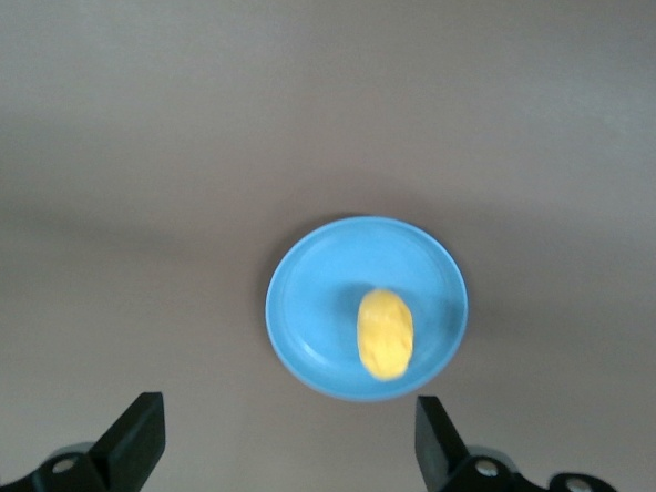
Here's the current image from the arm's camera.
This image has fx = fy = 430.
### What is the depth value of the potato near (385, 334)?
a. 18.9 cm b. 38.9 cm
b

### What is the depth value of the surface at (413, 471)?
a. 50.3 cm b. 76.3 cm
a

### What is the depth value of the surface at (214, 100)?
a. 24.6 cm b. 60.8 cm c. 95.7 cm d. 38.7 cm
d

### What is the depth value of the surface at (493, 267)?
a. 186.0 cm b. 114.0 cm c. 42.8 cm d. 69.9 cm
c

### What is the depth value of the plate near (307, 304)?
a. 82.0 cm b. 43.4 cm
b

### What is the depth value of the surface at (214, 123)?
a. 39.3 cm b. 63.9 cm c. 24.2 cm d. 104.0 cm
a

